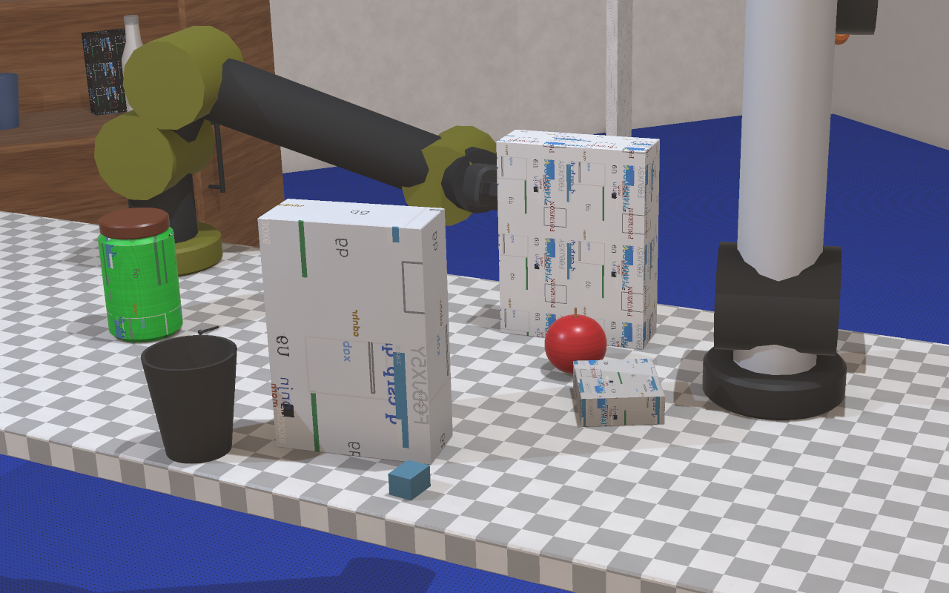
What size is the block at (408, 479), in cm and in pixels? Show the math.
Physical size ≈ 3.6 cm
Edges: (388, 479), (430, 479)
Size in the image = 430 - 388 = 42 px
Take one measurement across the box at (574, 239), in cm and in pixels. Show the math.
Physical size ≈ 16.7 cm
Edges: (498, 238), (657, 241)
Size in the image = √((657 - 498)² + (241 - 238)²) = 159 px
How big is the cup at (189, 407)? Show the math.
Physical size ≈ 11.7 cm
Edges: (189, 336), (189, 463)
Size in the image = 463 - 336 = 127 px
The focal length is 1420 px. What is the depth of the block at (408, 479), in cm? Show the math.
Distance = focal length · physical size / size in the image = 1420 · 3.6 / 42 = 121.7 cm
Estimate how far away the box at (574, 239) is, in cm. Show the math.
Distance = focal length · physical size / size in the image = 1420 · 16.7 / 159 = 149.1 cm
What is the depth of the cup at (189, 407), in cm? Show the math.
Distance = focal length · physical size / size in the image = 1420 · 11.7 / 127 = 130.8 cm
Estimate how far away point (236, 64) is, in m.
1.707
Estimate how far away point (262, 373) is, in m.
1.448
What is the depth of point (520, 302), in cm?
151.7
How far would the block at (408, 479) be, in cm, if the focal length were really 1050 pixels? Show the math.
Distance = focal length · physical size / size in the image = 1050 · 3.6 / 42 = 90.0 cm
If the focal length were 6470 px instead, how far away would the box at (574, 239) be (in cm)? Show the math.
Distance = focal length · physical size / size in the image = 6470 · 16.7 / 159 = 679.6 cm
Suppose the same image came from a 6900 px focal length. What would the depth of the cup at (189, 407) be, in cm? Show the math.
Distance = focal length · physical size / size in the image = 6900 · 11.7 / 127 = 635.7 cm
